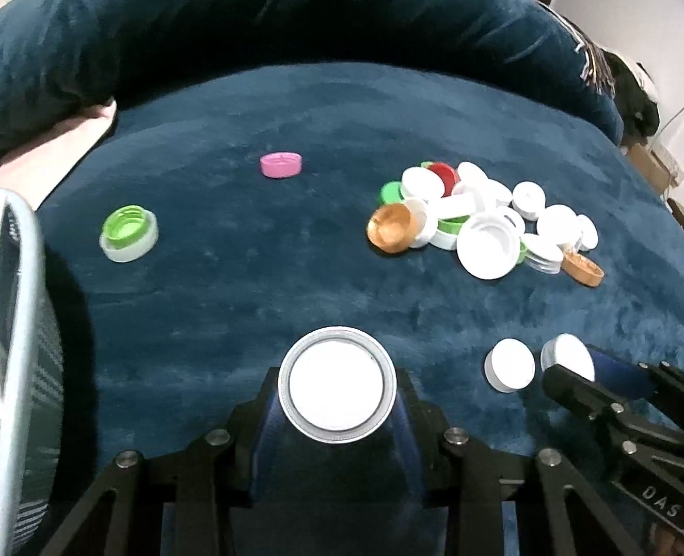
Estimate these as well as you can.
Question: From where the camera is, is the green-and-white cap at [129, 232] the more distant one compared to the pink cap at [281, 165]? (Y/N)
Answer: N.

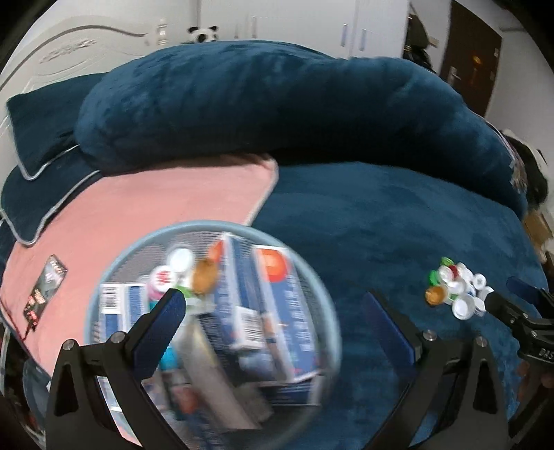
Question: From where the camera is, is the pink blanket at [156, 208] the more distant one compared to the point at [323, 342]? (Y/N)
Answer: Y.

